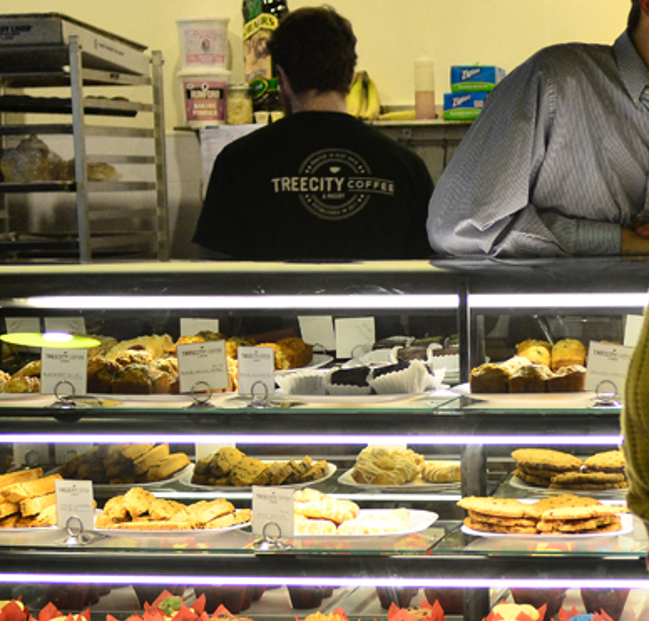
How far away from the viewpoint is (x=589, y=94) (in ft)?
9.48

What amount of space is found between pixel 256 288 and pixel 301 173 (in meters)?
1.54

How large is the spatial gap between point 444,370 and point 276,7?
3365mm

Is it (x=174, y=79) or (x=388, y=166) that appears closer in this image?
(x=388, y=166)

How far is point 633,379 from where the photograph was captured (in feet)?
4.93

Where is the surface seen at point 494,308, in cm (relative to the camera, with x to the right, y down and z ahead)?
(35, 0, 249)

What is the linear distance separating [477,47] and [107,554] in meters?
3.68

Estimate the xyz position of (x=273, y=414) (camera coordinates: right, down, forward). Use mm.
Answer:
(-104, 213, 2517)

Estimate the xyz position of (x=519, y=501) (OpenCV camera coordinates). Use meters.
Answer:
(0.41, 0.40, 2.54)

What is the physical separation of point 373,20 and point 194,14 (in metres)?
0.86

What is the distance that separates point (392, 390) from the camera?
2559mm

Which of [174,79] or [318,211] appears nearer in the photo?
[318,211]

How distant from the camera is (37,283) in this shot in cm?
270

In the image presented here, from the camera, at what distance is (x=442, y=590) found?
9.12 feet

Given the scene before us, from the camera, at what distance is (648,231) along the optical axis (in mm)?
2704

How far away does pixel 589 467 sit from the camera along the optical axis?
2570 millimetres

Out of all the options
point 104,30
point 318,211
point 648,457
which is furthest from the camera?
point 104,30

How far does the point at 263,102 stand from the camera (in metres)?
5.42

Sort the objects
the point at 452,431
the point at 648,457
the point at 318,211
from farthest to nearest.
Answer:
the point at 318,211 → the point at 452,431 → the point at 648,457

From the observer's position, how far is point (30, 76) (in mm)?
5066

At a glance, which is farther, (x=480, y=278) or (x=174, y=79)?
(x=174, y=79)

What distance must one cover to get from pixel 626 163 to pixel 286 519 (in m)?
1.17

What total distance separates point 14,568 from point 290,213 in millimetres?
1723
